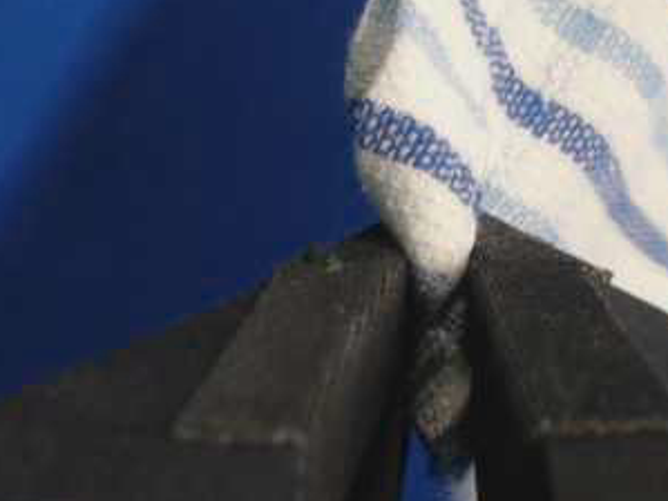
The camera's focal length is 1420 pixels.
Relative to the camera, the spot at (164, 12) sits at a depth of 25.6 centimeters.
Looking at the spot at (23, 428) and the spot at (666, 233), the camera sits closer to the spot at (23, 428).
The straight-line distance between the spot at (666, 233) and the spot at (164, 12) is 9.9 centimeters.
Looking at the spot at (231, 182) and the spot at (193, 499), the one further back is the spot at (231, 182).
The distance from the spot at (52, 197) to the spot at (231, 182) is 3.1 centimeters.
